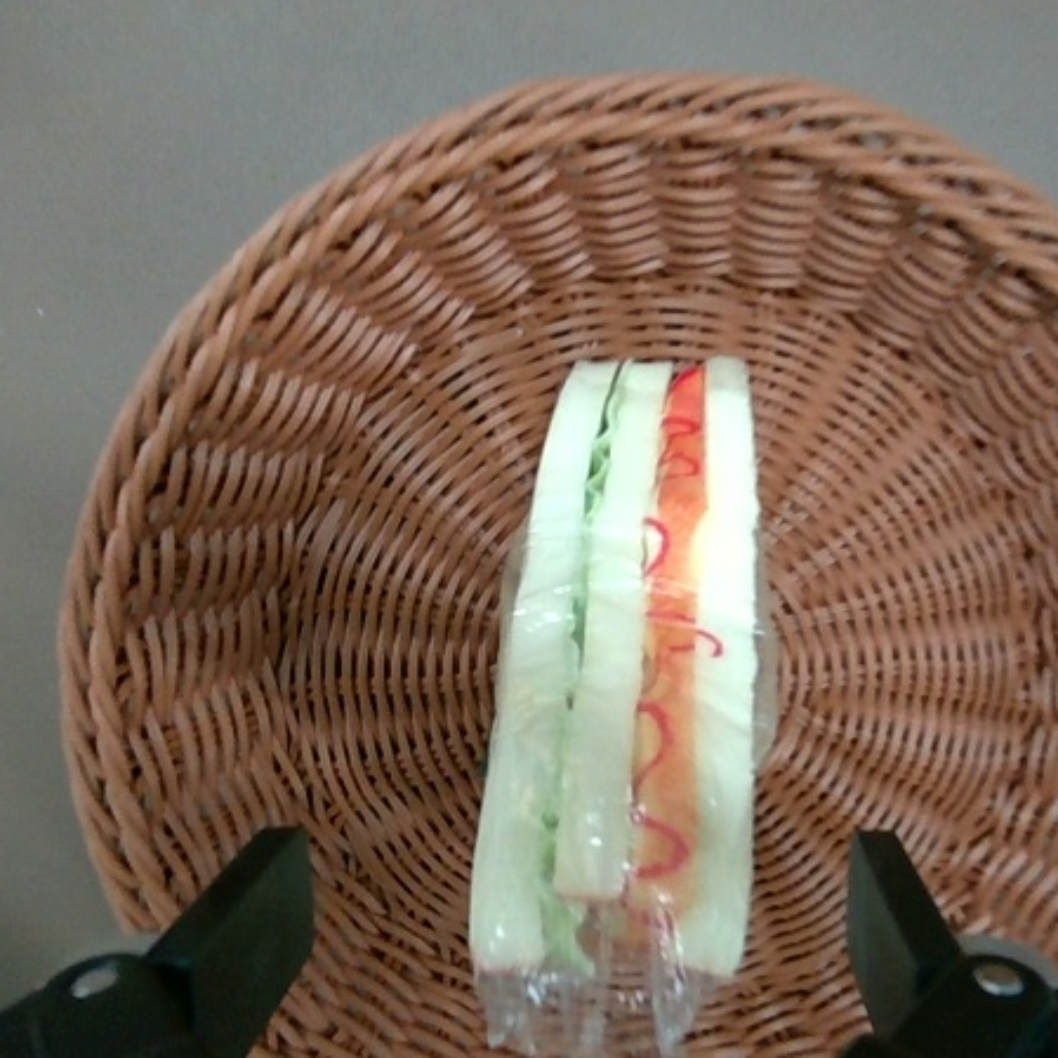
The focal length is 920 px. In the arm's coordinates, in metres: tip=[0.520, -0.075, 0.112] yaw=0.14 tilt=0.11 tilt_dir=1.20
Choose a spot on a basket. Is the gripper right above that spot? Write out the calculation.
Basket: at (1012, 552)
Where the gripper would land: (586, 846)
Offset right in the picture: about 0.121 m
Offset up in the picture: about 0.044 m
Picture right, in the arm's axes = (cos(yaw), sin(yaw)) = (cos(0.14), sin(0.14)) = (0.990, 0.140)
Picture up, in the arm's axes = (-sin(yaw), cos(yaw)) = (-0.140, 0.990)
Move = offset right * picture right + offset up * picture up = 0.121 * (0.990, 0.140) + 0.044 * (-0.140, 0.990) = (0.114, 0.060) m
Goal = tip + move = (0.520, -0.075) + (0.114, 0.060) = (0.634, -0.015) m
Length of the move = sqrt(0.114^2 + 0.060^2) = 0.129 m
Lined up (within 0.02 m)? 0.129 >= 0.02, so no
